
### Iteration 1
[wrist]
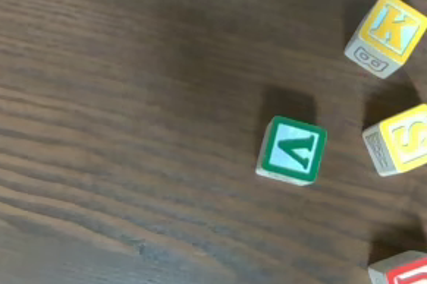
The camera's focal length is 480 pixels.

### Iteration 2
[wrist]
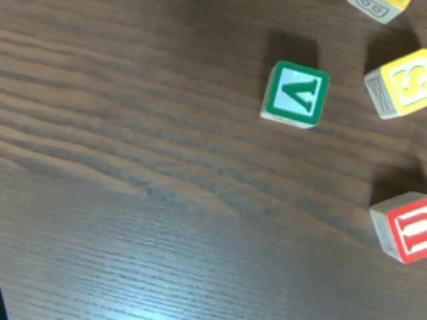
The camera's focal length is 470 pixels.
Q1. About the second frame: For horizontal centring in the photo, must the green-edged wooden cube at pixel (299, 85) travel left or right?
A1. Left.

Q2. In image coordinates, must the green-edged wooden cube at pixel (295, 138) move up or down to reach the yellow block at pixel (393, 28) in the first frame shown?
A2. Up.

